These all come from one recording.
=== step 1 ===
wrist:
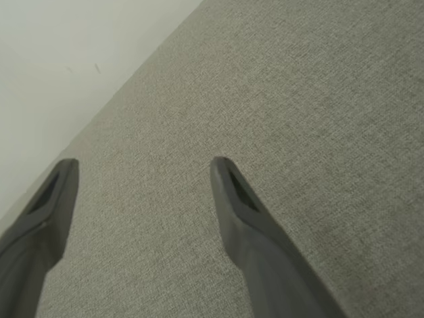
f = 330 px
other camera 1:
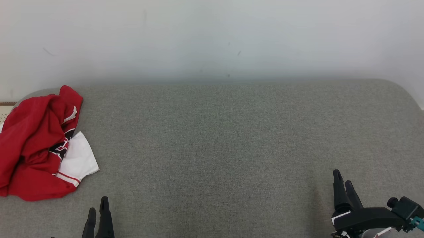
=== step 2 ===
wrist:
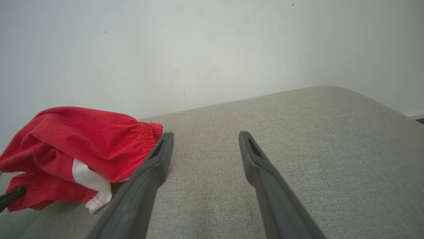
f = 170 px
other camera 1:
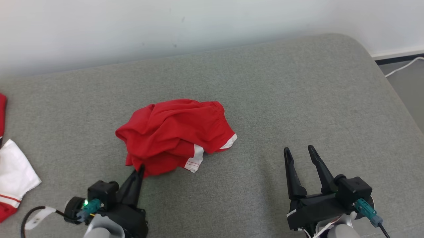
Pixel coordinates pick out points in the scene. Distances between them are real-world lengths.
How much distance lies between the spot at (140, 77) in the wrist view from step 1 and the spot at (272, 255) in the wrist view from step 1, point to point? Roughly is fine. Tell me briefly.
Somewhere around 33 centimetres.
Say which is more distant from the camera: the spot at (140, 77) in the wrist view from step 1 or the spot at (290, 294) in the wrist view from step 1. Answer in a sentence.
The spot at (140, 77) in the wrist view from step 1 is the more distant one.
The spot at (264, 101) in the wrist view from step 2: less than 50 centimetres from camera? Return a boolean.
true
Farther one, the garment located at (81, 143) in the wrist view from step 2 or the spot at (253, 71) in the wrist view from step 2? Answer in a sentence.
The spot at (253, 71) in the wrist view from step 2 is more distant.
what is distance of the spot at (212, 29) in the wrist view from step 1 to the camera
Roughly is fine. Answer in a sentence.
It's 31 centimetres away.
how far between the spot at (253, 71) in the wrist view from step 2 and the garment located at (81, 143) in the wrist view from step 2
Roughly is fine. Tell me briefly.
Roughly 49 centimetres.
